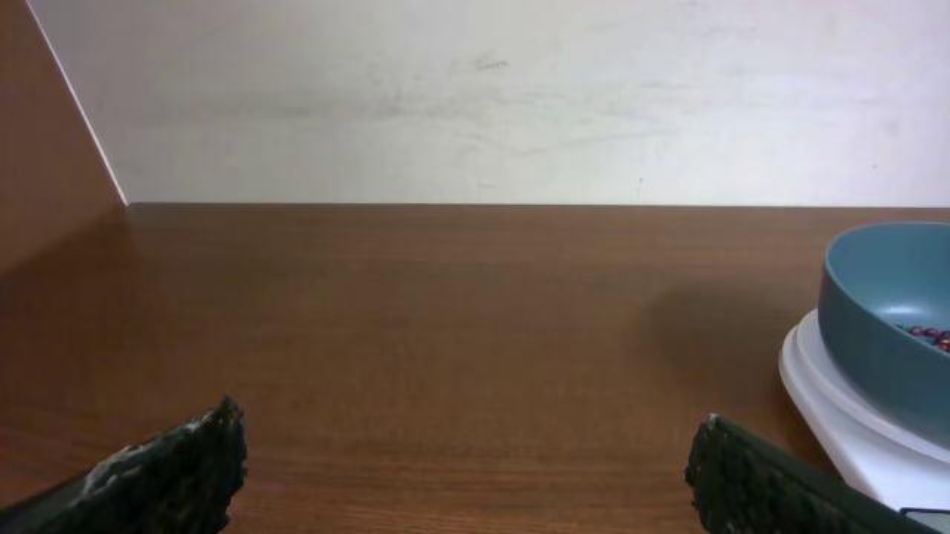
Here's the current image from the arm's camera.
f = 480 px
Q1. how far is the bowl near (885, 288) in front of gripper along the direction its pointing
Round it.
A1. 21 cm

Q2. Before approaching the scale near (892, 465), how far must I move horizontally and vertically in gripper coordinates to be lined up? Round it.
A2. right 22 cm, then down 13 cm

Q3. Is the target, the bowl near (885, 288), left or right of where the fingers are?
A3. right

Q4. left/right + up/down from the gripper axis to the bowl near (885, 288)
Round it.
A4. right 28 cm, then down 8 cm

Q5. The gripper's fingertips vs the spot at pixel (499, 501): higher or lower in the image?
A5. higher

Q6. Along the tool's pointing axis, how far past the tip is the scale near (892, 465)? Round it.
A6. 11 cm

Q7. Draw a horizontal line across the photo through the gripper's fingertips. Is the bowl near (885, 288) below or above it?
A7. above

